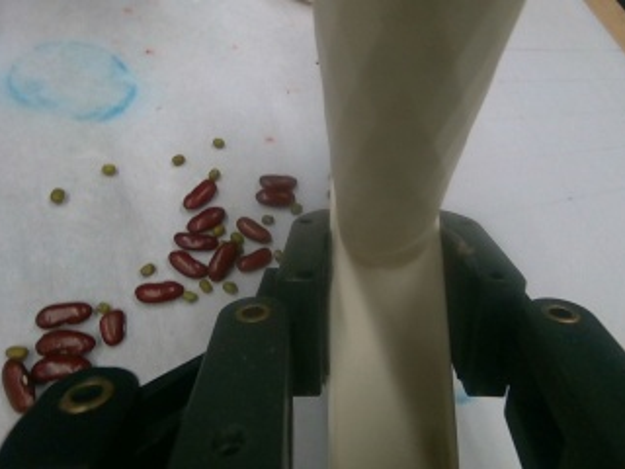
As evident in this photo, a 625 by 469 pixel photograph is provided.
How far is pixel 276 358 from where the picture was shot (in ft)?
0.205

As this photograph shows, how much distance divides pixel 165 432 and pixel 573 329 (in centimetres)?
6.4

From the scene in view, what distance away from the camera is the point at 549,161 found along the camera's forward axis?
0.793 feet

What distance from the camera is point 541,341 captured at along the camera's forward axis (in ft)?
0.205

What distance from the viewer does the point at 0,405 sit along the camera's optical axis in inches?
5.20

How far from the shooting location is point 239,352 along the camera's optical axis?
64 mm

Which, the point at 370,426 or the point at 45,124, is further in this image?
the point at 45,124

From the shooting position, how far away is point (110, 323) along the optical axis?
14.7 cm

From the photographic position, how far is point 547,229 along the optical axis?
0.708 feet

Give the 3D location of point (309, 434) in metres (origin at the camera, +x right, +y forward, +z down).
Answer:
(-0.001, 0.143, 0.067)

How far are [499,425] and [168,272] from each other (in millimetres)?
140

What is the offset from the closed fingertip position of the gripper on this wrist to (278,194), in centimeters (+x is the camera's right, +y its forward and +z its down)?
(-3.2, 7.2, -2.4)

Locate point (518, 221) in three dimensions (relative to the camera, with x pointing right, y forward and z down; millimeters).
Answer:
(108, 213, -7)

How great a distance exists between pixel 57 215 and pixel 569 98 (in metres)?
0.305

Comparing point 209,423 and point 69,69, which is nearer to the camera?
point 209,423

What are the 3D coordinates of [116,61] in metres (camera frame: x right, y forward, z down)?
(-0.089, 0.201, -0.079)

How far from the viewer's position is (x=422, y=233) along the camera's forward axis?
91mm

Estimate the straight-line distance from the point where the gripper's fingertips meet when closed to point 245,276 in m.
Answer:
0.070

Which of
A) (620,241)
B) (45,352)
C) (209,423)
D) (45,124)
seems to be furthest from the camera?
(620,241)

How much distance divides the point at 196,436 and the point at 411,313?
0.166ft

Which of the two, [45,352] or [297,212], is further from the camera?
[297,212]

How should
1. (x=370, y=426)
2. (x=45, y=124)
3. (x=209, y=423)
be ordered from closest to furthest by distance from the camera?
(x=209, y=423), (x=370, y=426), (x=45, y=124)

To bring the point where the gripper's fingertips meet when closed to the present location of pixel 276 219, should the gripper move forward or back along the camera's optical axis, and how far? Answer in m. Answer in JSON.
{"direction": "forward", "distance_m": 0.070}

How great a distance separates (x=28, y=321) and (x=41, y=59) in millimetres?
118

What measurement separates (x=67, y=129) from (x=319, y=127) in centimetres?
10.8

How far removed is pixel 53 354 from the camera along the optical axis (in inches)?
5.51

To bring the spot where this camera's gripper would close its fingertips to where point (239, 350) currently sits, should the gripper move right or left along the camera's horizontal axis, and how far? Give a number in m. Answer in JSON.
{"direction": "left", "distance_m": 0.029}
